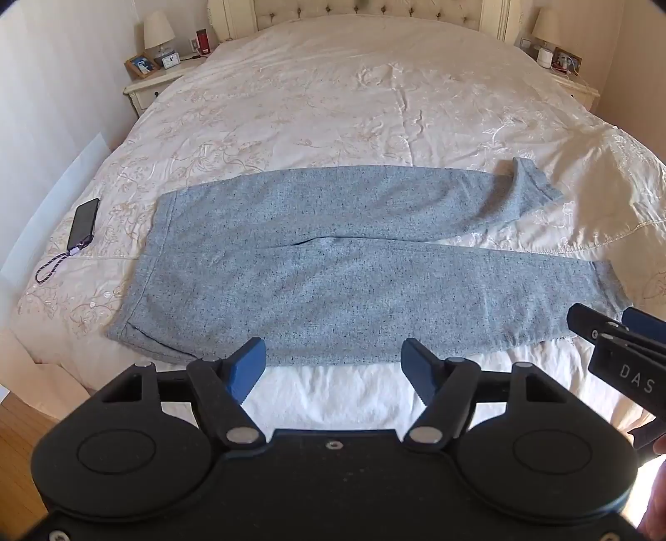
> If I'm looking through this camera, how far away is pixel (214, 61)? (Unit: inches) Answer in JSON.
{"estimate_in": 43.9}
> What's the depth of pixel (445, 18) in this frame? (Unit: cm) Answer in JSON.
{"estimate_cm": 133.3}
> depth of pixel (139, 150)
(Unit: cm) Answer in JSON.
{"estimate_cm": 73.2}
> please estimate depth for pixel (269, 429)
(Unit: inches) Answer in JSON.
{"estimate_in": 13.6}
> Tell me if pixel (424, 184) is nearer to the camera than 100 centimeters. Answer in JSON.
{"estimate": true}
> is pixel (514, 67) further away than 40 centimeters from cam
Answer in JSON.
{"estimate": true}
